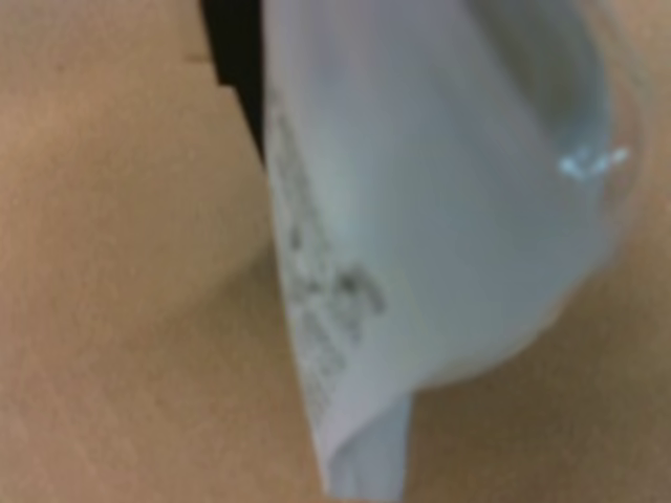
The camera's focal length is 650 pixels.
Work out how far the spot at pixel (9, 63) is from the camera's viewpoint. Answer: 0.143 m
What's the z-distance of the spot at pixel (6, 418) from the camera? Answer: 0.110 m
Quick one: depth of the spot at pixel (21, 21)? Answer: 0.148 m
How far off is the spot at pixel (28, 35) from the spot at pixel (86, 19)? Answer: 0.013 m
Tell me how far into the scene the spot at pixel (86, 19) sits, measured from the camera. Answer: 0.150 m
